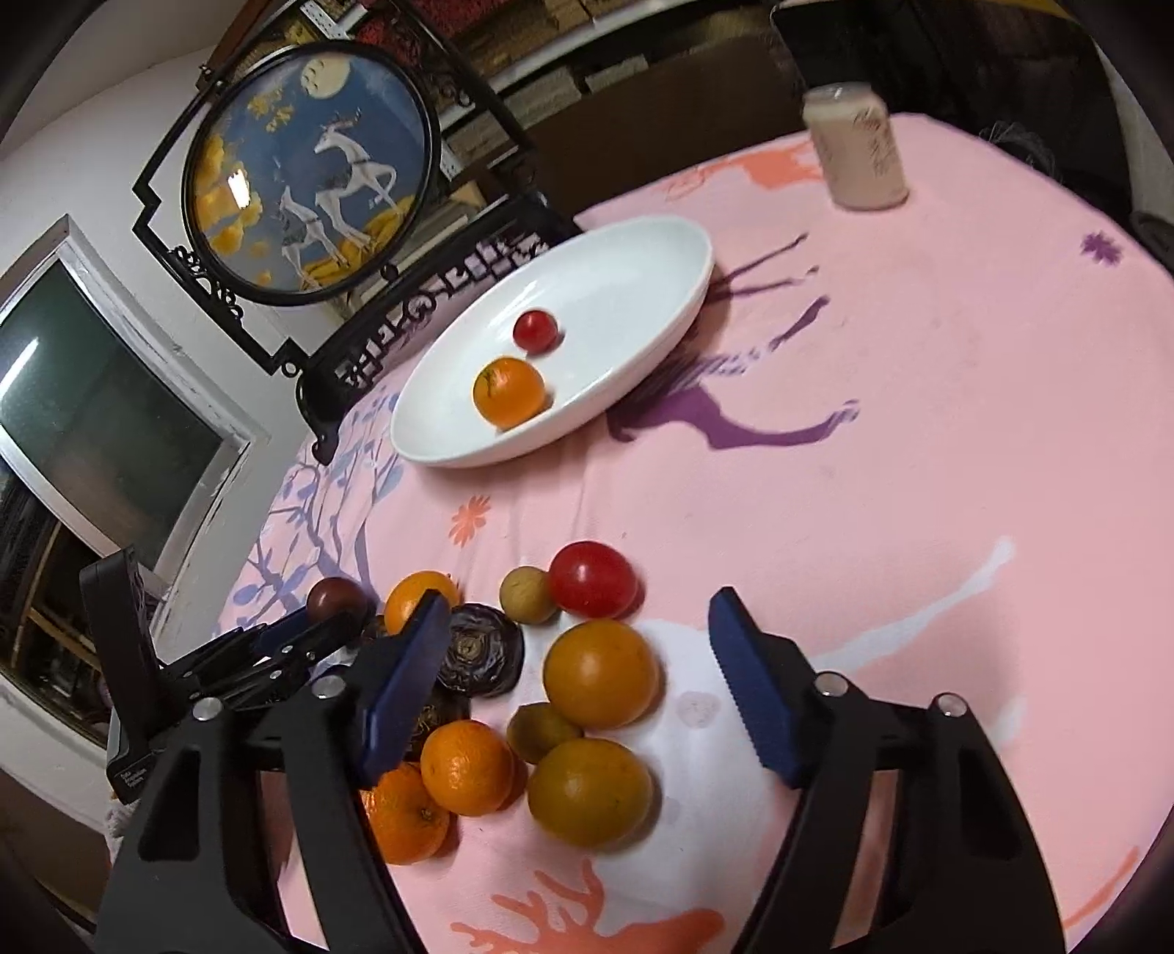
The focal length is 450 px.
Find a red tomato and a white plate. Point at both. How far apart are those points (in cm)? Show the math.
Red tomato: at (593, 581), depth ~ 15.6 cm
White plate: at (621, 289), depth ~ 31.4 cm
Gap across the image ~ 17.8 cm
Depth gap = 31.4 - 15.6 = 15.8 cm
Total distance = sqrt(gap across the image**2 + depth gap**2) = sqrt(17.8**2 + 15.8**2) = 23.8 cm
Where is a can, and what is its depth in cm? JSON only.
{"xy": [858, 187], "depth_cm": 22.0}
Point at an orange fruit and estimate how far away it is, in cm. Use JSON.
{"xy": [467, 763], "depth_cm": 12.7}
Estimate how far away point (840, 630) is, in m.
0.12
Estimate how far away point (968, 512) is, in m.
0.11
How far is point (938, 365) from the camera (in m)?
0.14
